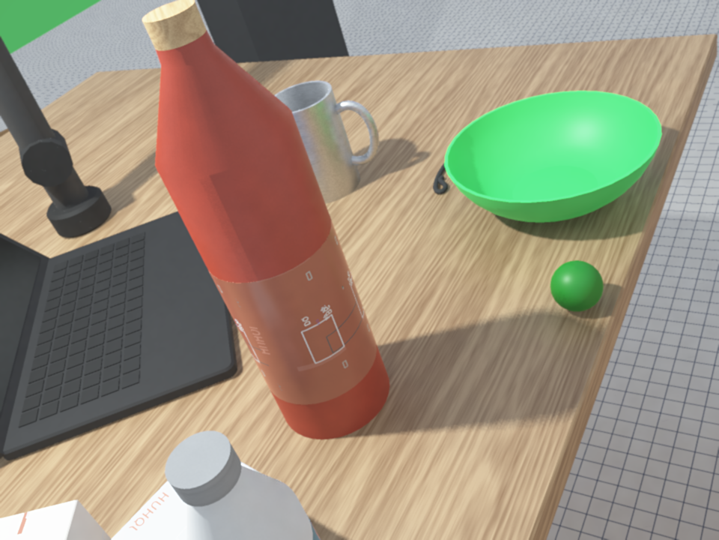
**Question:** Give the depth of the mug seen at x=329, y=136 relative to the camera.
**Answer:** 762 mm.

**Question:** How far back from the lens is point x=320, y=148?
**Answer:** 764 mm.

**Question:** What's the distance between point x=174, y=494 and the mug seen at x=329, y=136?
**Answer:** 432 mm.

**Question:** Find the real distance, not the image one, between the bottle seen at x=263, y=230 and the ball seen at x=577, y=286.
**Answer:** 252 mm.

**Question:** What's the z-distance of the bowl seen at x=553, y=154 from the camera?
**Answer:** 738 mm.

**Question:** Which is the closer of the two, point x=127, y=202 or the bottle seen at x=263, y=230?
**Answer:** The bottle seen at x=263, y=230.

**Question:** How far away from the viewer does the ball seen at x=577, y=286 sit?
**Answer:** 541 mm.

